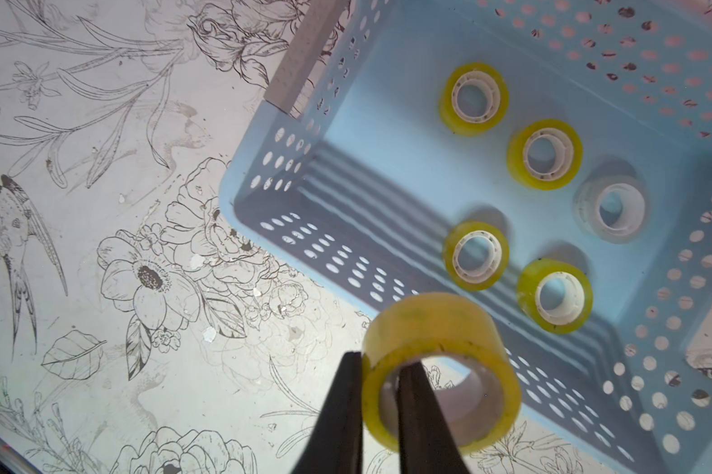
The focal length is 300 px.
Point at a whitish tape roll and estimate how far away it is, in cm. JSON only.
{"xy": [620, 188], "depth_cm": 22.6}
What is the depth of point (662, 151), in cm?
23.5
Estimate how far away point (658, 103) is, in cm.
21.7
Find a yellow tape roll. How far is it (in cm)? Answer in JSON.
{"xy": [551, 130], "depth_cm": 22.3}
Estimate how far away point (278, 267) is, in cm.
25.0
